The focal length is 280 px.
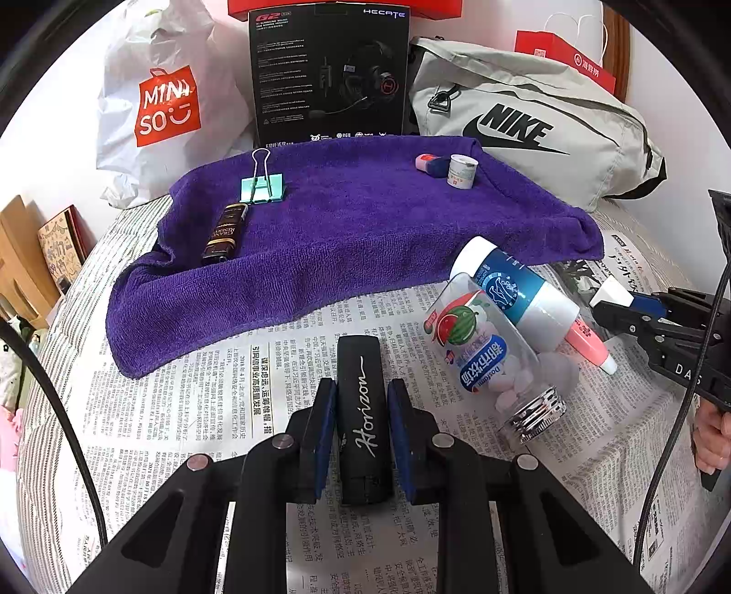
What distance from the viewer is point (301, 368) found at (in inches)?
5.37

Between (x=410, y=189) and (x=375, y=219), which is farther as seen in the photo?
(x=410, y=189)

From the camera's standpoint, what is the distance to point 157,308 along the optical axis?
0.12m

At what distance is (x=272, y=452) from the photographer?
2.77 inches

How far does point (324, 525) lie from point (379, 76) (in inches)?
17.78

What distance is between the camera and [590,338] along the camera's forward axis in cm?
13.2

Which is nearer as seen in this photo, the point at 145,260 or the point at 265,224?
the point at 145,260

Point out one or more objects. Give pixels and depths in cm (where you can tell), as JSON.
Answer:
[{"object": "black headset box", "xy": [329, 73]}, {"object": "green binder clip", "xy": [263, 188], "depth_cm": 23.0}, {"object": "blue-and-white bottle", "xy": [512, 288], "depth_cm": 13.2}, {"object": "purple towel", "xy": [366, 229]}, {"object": "grey Nike bag", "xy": [526, 124], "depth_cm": 24.9}, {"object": "clear candy jar", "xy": [484, 357]}]

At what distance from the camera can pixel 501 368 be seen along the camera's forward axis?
3.91 inches

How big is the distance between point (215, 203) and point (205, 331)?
0.16 meters

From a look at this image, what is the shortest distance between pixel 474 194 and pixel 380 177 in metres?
0.10

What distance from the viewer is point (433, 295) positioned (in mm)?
168

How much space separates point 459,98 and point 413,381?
0.39 meters

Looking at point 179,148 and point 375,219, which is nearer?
point 375,219

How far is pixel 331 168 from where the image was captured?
0.917ft

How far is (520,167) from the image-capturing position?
0.29 meters

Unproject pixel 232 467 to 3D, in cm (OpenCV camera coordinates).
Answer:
(-3.9, 4.5, 6.9)

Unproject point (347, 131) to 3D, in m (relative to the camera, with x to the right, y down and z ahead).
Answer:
(-0.019, -0.268, 0.340)
